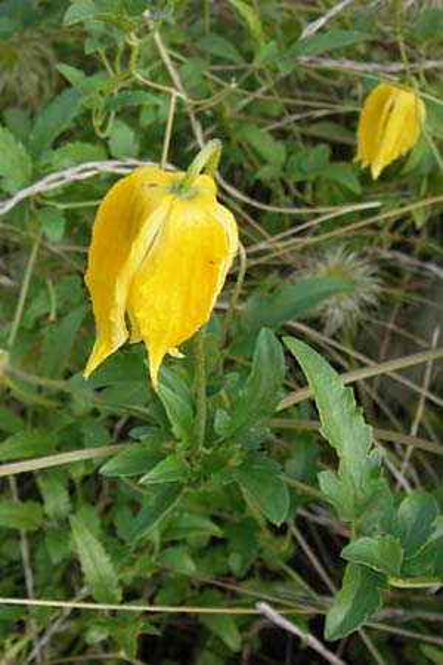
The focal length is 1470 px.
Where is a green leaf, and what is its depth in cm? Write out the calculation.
Location: (341, 438)
Edge pixels: (301, 342), (365, 510)
Apparent span = √((365 - 301)² + (510 - 342)²) = 180 px
Actual span ≈ 3.6 cm
Distance = focal length × actual span / apparent span = 1470 × 3.6 / 180 = 29.4 cm
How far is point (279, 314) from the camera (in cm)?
35.3
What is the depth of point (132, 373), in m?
0.329
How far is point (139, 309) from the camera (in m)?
0.267
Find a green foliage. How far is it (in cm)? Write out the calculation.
Location: (95, 563)
Edge pixels: (74, 516), (112, 602)
Apparent span = √((112 - 74)² + (602 - 516)²) = 94 px
Actual span ≈ 2.2 cm
Distance = focal length × actual span / apparent span = 1470 × 2.2 / 94 = 34.4 cm
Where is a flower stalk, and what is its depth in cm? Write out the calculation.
Location: (201, 164)
Edge pixels: (179, 194), (220, 141)
Apparent span = √((220 - 179)² + (194 - 141)²) = 67 px
Actual span ≈ 1.2 cm
Distance = focal length × actual span / apparent span = 1470 × 1.2 / 67 = 26.3 cm
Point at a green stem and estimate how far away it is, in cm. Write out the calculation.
Location: (200, 392)
Edge pixels: (194, 455), (200, 330)
Apparent span = √((200 - 194)² + (455 - 330)²) = 125 px
Actual span ≈ 2.5 cm
Distance = focal length × actual span / apparent span = 1470 × 2.5 / 125 = 29.4 cm
